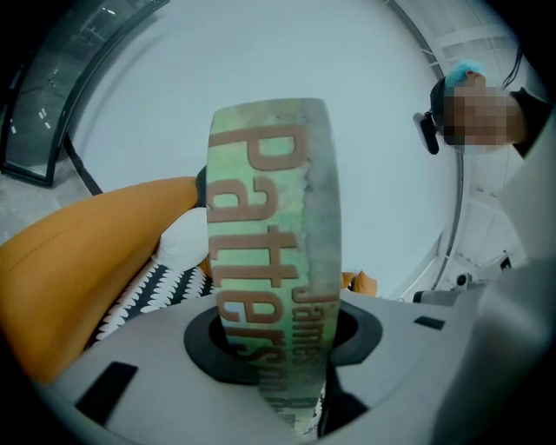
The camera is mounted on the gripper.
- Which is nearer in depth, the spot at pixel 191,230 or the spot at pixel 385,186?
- the spot at pixel 191,230
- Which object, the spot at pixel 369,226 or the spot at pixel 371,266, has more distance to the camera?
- the spot at pixel 371,266
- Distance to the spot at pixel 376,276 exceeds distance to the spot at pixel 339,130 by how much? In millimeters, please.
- 500 millimeters
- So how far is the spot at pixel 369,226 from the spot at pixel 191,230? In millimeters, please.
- 897 millimeters
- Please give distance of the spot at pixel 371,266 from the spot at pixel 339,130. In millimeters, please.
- 990 millimeters
